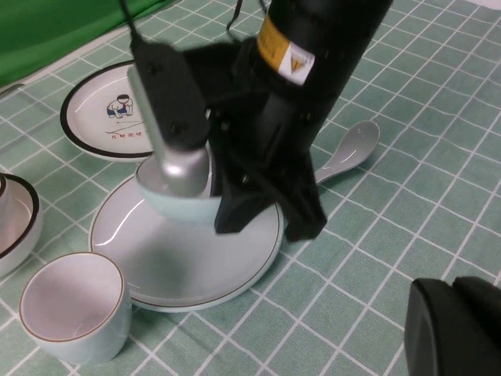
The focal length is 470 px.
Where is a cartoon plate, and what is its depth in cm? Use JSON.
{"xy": [100, 116], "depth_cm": 57.2}
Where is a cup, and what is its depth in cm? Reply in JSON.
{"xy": [74, 311], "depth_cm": 38.4}
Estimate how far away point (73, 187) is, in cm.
50.5
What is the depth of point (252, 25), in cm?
72.5
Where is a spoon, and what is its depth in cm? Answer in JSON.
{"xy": [359, 140], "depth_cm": 52.0}
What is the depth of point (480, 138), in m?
0.55
